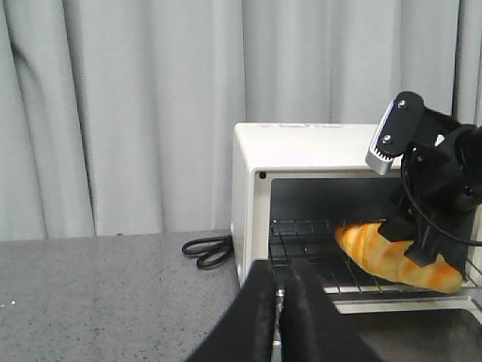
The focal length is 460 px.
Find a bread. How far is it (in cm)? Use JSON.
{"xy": [378, 255], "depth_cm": 51.5}
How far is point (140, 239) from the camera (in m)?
0.743
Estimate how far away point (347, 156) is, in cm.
52.6
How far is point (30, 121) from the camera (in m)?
0.691
